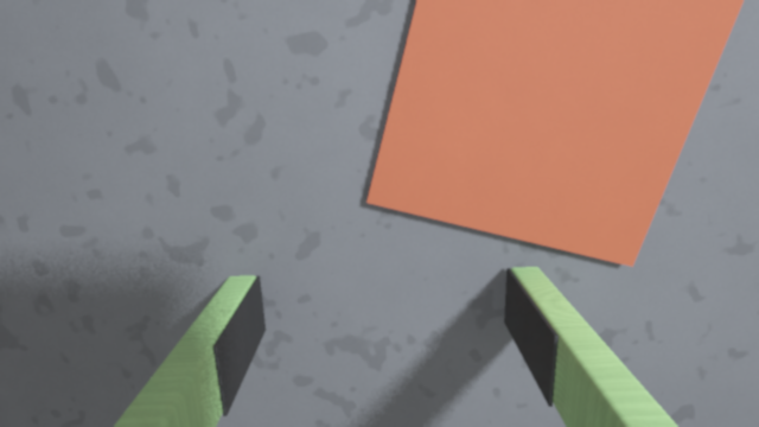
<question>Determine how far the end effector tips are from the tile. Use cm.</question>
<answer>6.7</answer>
